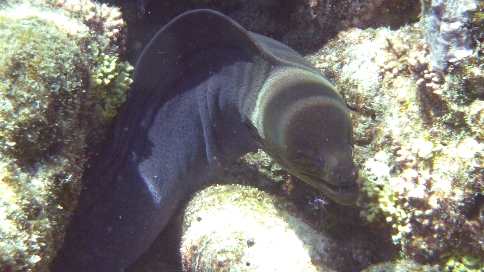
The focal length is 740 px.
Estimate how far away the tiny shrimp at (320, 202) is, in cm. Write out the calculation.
Edge pixels: (308, 203), (329, 203)
True size ≈ 3.2 cm
Size in pixels = 329 - 308 = 21 px
Distance from the camera = focal length · true size / size in pixels = 740 · 3.2 / 21 = 112.8 cm
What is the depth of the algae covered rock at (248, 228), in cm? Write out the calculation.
Edge pixels: (181, 239), (328, 239)
True size ≈ 22.7 cm
Size in pixels = 328 - 181 = 147 px
Distance from the camera = focal length · true size / size in pixels = 740 · 22.7 / 147 = 114.3 cm
